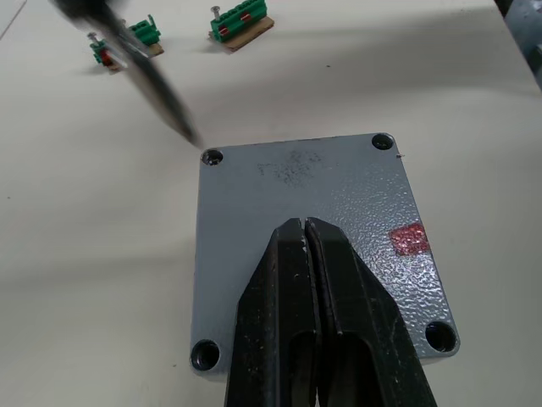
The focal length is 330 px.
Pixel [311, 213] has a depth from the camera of 111 millimetres.
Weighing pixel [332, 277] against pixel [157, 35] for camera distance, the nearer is pixel [332, 277].
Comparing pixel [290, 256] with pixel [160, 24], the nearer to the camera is pixel [290, 256].
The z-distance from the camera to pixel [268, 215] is 111 millimetres.
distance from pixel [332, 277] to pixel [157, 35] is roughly 248 millimetres
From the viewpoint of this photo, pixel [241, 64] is 235 millimetres away.
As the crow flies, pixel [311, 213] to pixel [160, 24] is 238 millimetres.
